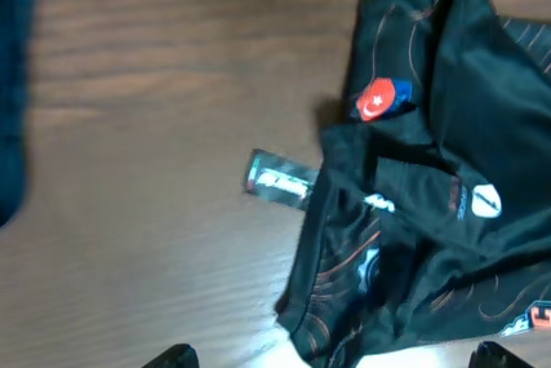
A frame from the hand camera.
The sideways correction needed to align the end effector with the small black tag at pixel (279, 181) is 3.9 centimeters to the left.
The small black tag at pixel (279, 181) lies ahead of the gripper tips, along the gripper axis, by 19.9 centimeters.
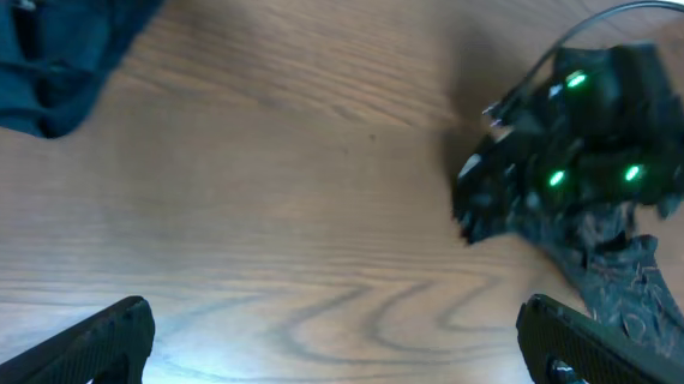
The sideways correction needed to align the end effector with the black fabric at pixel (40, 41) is 19.6 centimeters to the left.
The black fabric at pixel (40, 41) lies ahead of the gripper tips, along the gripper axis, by 19.6 centimeters.
